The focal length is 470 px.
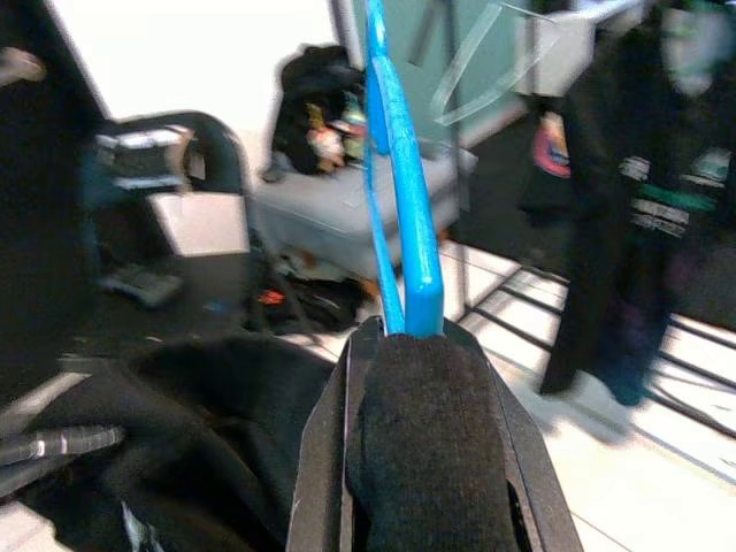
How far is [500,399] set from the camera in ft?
0.247

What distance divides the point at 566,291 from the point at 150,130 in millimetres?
844

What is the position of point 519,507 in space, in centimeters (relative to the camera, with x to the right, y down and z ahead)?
(2.0, 3.2, 6.2)

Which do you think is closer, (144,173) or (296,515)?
(296,515)

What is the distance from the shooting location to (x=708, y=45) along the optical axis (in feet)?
1.846

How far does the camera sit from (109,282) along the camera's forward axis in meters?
1.026

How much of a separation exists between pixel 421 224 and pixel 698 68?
2.229 ft

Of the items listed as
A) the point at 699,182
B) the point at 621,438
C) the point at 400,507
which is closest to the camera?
the point at 400,507

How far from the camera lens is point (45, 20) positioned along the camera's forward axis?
3.349 ft

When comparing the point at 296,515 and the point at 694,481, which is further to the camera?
the point at 694,481

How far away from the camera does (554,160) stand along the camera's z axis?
702 millimetres

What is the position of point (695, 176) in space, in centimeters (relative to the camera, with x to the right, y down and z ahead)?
(43.7, -12.2, 62.1)

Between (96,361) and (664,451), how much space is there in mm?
1067

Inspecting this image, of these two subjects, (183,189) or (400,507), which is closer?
(400,507)

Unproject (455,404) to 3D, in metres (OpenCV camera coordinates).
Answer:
(0.012, 0.019, 0.065)

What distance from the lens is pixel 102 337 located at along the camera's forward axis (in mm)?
898

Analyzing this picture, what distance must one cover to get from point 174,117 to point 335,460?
1013 millimetres

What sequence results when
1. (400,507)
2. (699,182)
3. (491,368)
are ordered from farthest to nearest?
(699,182) > (491,368) > (400,507)

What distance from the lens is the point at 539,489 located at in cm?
6.5

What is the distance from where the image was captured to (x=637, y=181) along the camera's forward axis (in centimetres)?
66.5

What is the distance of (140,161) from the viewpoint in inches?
36.57

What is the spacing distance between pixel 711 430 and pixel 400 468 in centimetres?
106.1
